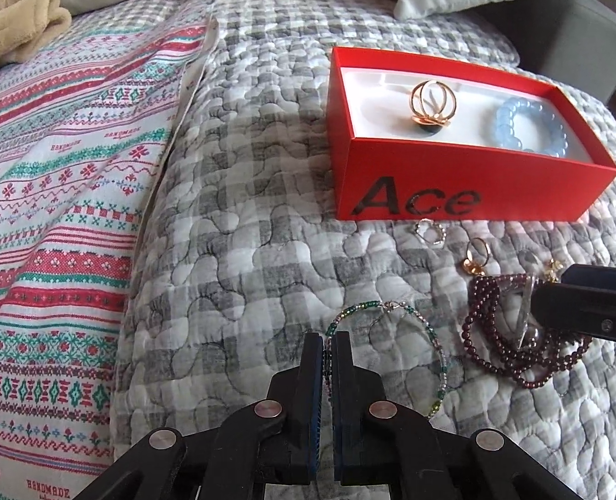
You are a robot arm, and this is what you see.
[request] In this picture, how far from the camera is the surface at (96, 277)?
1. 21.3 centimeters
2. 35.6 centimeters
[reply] 1. 21.3 centimeters
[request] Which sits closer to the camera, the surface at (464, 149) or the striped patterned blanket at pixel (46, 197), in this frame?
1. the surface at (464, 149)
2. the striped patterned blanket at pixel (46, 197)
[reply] 1. the surface at (464, 149)
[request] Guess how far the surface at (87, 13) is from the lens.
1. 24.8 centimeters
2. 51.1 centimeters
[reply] 2. 51.1 centimeters
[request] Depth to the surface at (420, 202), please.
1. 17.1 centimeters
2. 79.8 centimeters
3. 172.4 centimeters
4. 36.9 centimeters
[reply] 1. 17.1 centimeters
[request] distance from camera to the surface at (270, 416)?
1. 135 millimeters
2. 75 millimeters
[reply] 2. 75 millimeters
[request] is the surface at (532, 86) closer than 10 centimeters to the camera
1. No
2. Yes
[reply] 1. No
